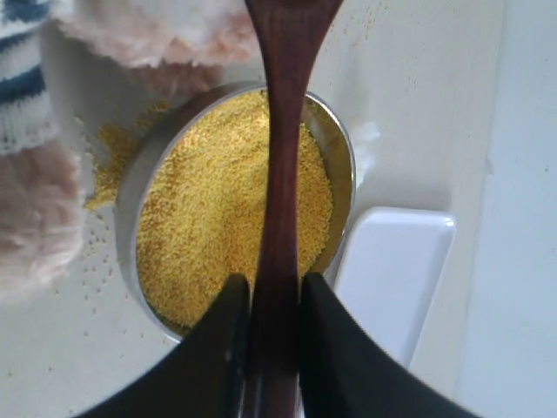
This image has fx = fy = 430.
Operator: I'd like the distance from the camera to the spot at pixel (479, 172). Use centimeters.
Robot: Approx. 52.1 centimeters.
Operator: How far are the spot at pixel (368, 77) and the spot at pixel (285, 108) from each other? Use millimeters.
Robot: Approx. 255 millimeters.
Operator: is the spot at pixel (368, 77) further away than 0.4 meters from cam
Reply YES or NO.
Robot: NO.
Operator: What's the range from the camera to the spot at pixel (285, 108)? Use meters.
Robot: Approx. 0.105 meters.
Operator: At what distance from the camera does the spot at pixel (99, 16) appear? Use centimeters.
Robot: Approx. 12.7 centimeters.
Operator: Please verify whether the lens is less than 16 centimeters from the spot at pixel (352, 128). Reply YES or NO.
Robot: NO.
